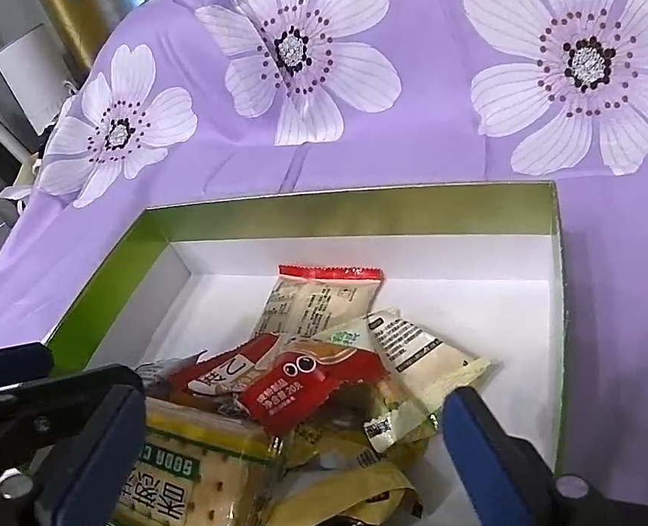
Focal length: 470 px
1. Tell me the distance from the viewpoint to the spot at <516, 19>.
35.0 centimeters
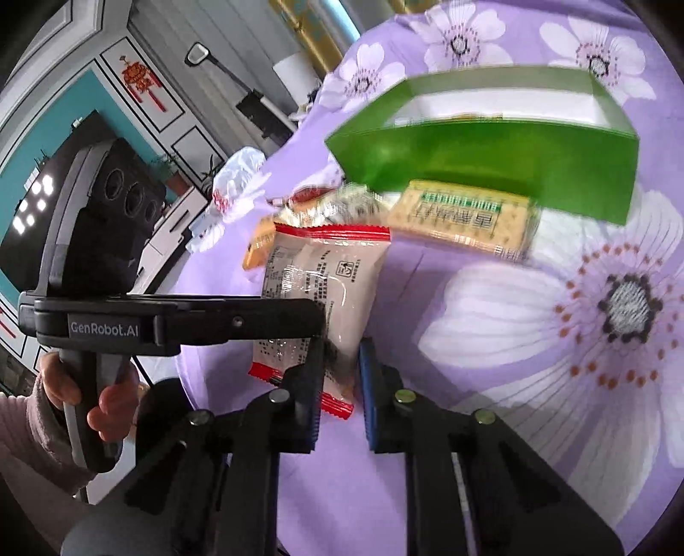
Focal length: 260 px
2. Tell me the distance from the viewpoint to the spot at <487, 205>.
15.2 centimeters
